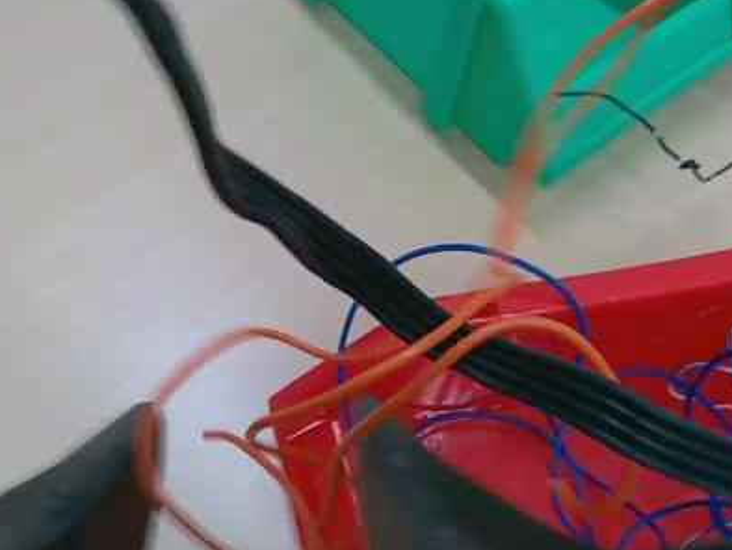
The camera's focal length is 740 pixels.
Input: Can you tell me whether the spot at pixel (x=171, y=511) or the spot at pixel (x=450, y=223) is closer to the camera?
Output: The spot at pixel (x=171, y=511)
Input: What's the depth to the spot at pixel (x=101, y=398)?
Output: Approx. 24.5 centimetres
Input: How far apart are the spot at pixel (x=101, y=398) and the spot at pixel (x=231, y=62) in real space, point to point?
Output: Approx. 15.9 centimetres
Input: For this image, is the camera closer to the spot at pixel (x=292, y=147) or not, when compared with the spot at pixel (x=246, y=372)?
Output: No
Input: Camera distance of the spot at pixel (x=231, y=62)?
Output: Approx. 32.2 centimetres
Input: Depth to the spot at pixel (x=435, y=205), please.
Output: Approx. 29.4 centimetres
